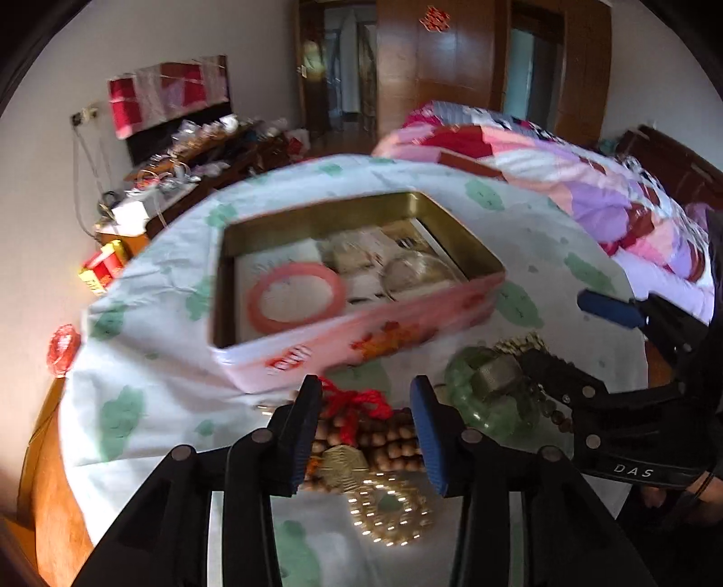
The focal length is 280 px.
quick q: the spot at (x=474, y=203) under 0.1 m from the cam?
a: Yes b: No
b
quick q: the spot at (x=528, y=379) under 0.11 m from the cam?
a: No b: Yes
a
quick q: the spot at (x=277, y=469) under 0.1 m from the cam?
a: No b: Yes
b
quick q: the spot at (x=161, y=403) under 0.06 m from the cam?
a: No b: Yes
a
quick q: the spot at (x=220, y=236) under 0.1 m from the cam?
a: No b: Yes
a
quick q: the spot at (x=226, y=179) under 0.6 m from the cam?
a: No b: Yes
a
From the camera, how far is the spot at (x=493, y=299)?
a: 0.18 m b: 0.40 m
a
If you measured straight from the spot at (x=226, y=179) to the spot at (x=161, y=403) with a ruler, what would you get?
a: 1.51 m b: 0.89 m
a
